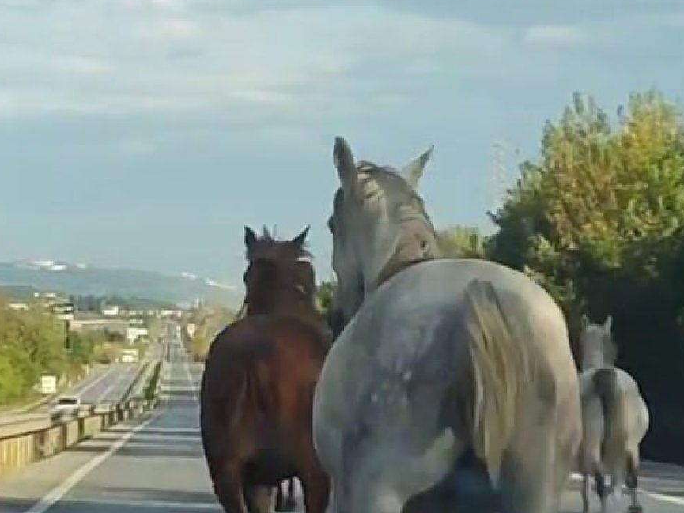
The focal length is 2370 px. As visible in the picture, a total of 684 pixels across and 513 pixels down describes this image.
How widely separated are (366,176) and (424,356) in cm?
166

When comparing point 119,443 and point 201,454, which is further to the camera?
point 119,443

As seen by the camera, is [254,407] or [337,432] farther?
[254,407]

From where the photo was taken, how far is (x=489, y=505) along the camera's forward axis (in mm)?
8487

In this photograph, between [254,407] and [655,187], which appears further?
[655,187]

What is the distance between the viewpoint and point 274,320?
14.1 m

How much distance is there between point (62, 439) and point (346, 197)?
1802 inches

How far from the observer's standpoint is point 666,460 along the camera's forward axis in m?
53.9

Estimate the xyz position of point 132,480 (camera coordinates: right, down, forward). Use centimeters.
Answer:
(-309, 330, 3492)

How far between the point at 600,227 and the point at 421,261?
67037 millimetres

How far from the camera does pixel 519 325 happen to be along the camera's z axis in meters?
8.28

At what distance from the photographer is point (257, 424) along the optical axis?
45.3 ft

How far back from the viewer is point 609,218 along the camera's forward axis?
7972 centimetres

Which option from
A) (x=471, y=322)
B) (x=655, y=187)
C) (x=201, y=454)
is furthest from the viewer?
(x=655, y=187)

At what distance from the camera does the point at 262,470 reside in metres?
14.0

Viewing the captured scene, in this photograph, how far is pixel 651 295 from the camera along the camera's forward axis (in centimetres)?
5662

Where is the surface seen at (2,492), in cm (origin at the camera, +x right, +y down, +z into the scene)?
(-432, 300, 3006)

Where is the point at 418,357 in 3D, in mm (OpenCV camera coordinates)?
(271, 357, 8369)

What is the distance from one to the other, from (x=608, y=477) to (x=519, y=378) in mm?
13745

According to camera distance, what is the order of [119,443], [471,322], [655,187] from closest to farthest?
[471,322], [119,443], [655,187]

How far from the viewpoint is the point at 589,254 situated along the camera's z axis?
6373cm

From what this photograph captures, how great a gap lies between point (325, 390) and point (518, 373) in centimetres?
95

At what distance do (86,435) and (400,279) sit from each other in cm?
5742
